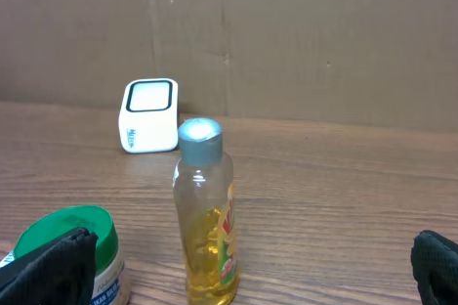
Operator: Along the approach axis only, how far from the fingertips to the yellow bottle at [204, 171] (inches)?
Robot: Approx. 4.7 inches.
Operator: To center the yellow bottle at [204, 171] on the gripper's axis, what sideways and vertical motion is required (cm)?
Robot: Move the gripper 4.1 centimeters to the left and 4.9 centimeters down.
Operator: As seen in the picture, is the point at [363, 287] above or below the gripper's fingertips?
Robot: The point at [363, 287] appears below the gripper's fingertips in the picture.
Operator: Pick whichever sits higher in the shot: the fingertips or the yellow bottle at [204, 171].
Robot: The yellow bottle at [204, 171] is higher in the shot.
